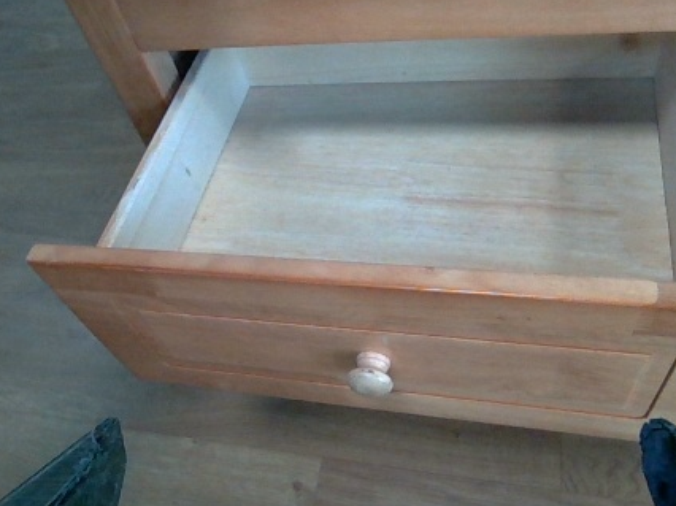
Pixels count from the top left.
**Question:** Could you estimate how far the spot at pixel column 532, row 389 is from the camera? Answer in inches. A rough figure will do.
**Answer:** about 13 inches

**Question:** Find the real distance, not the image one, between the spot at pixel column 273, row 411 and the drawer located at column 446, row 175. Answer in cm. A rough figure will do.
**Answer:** about 36 centimeters

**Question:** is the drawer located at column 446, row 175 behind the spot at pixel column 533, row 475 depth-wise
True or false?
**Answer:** false

